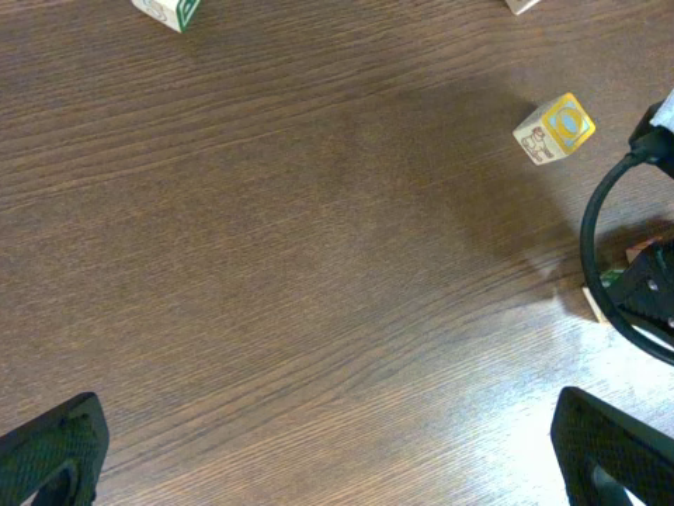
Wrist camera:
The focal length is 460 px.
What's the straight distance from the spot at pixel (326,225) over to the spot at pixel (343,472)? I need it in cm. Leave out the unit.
15.6
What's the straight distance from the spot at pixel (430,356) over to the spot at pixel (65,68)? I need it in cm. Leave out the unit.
28.2
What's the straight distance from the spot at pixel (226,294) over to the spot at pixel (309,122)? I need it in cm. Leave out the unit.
11.8
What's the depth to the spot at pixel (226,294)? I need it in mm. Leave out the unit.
275
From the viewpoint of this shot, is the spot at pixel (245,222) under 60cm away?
Yes.
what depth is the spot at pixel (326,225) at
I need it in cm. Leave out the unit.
28.8
